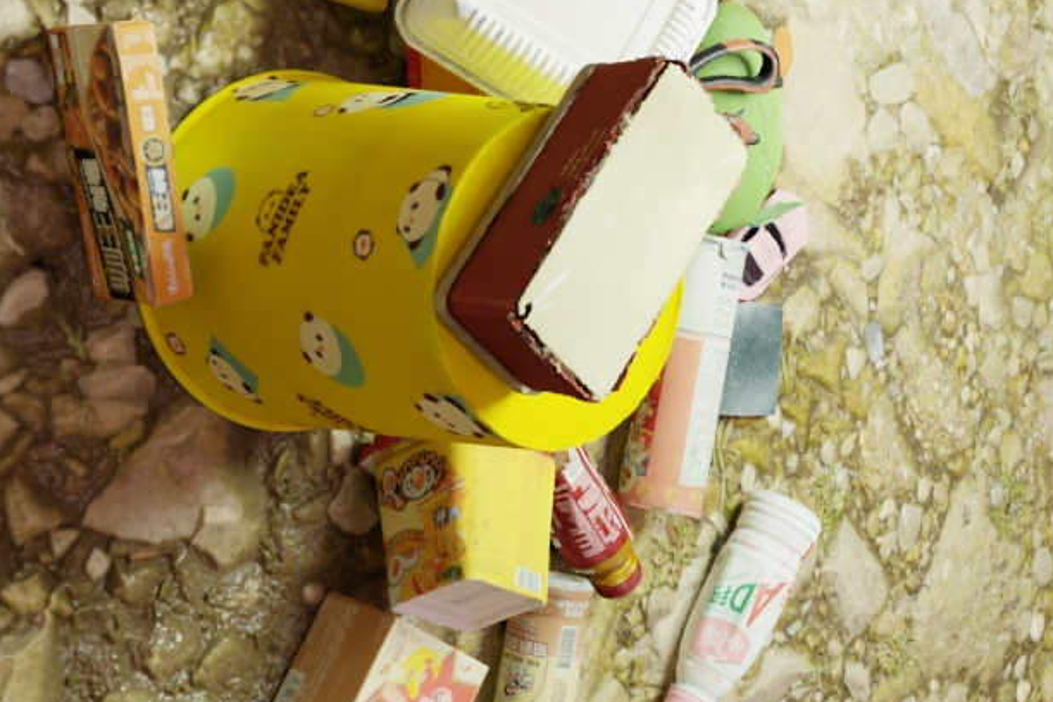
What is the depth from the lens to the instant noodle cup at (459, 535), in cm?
103.4
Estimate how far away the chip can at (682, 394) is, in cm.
122.3
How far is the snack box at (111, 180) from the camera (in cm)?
87.5
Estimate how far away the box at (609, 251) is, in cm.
78.9
